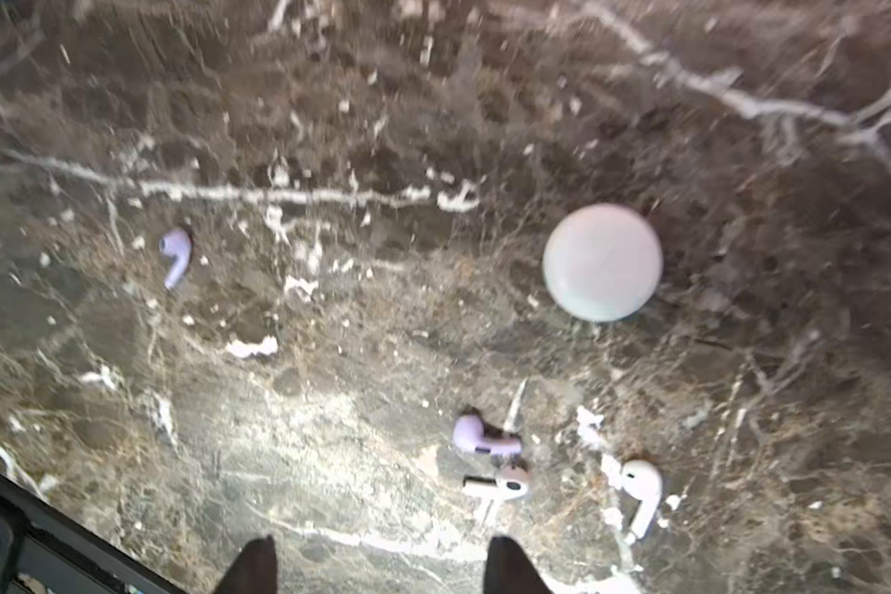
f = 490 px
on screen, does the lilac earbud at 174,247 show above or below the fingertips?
Above
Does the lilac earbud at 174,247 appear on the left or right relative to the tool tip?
Left
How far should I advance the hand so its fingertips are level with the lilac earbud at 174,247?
19.6 cm
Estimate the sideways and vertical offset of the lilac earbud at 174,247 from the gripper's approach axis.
Left by 11.7 cm; down by 2.2 cm
